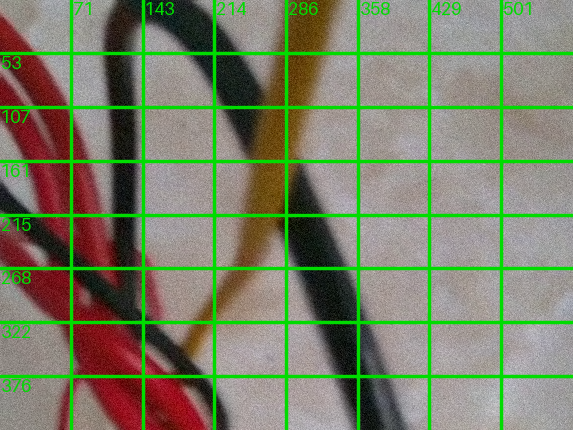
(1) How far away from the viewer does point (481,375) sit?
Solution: Its depth is about 29.6 cm.
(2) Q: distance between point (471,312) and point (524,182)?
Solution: I'd say 7.7 cm.
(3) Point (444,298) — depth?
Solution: Looks like 30.7 cm.
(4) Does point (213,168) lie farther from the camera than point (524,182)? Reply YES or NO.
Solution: NO
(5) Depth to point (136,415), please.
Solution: It's 9.6 cm away.
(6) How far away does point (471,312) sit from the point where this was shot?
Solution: I'd say 30.9 cm.
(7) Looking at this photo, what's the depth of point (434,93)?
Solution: Looks like 36.3 cm.
